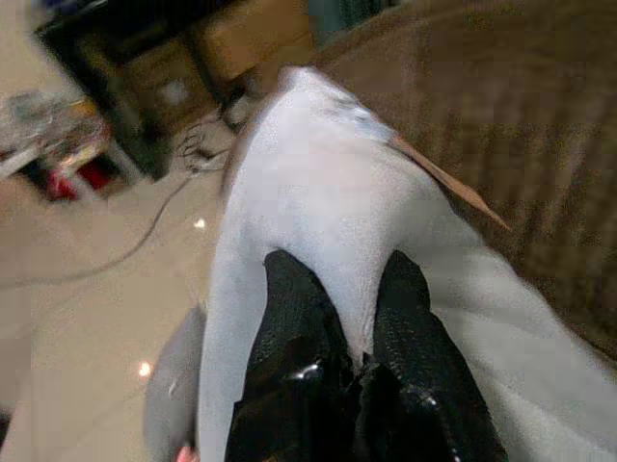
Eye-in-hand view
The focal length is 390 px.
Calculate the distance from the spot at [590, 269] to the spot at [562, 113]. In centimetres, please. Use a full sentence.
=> The distance of the spot at [590, 269] from the spot at [562, 113] is about 16.9 centimetres.
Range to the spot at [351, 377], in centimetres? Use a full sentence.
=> From the lens, the spot at [351, 377] is about 6.3 centimetres away.
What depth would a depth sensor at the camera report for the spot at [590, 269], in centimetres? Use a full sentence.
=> From the lens, the spot at [590, 269] is about 41.8 centimetres away.
